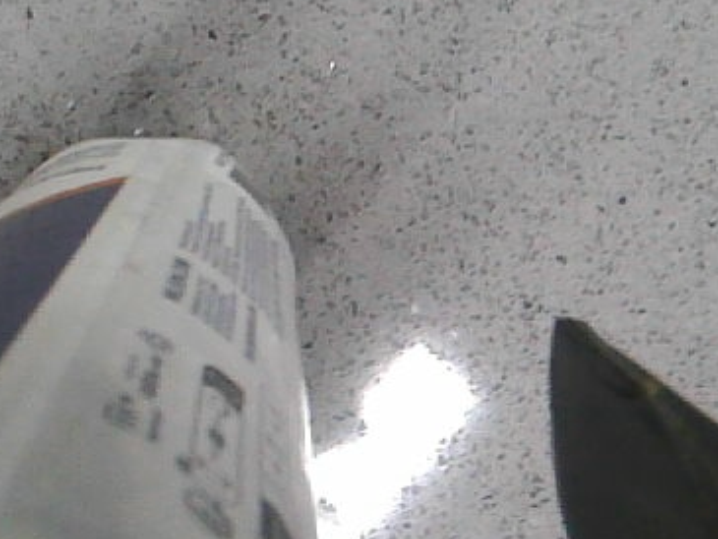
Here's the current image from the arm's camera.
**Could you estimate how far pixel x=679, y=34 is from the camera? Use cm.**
30.4 cm

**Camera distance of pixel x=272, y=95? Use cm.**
28.7 cm

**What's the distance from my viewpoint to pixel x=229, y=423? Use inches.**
4.9 in

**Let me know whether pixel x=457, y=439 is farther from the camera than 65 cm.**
nope

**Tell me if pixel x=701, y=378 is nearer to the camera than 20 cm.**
nope

